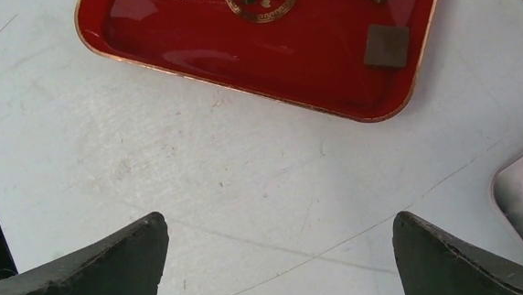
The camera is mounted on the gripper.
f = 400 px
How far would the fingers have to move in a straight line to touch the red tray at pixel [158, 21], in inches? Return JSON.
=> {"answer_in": 8.4}
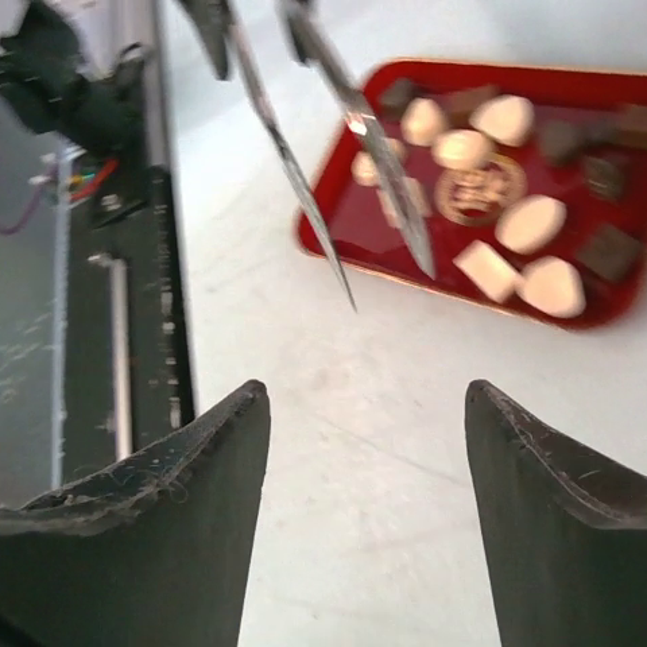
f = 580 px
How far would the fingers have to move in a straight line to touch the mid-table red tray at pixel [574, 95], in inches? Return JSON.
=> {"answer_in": 12.3}
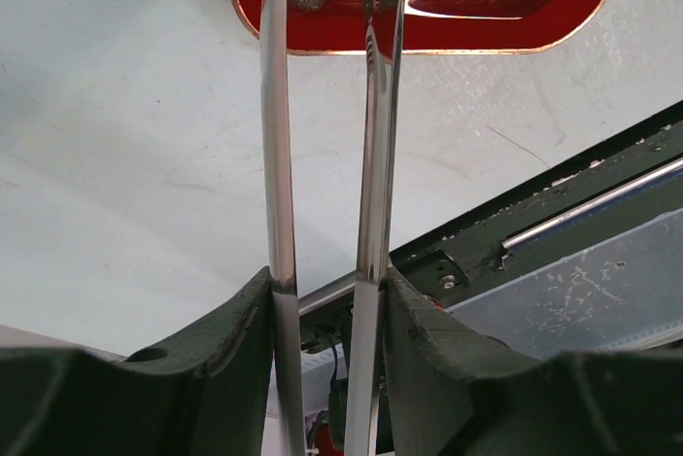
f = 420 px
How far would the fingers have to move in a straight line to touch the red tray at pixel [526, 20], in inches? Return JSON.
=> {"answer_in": 6.4}
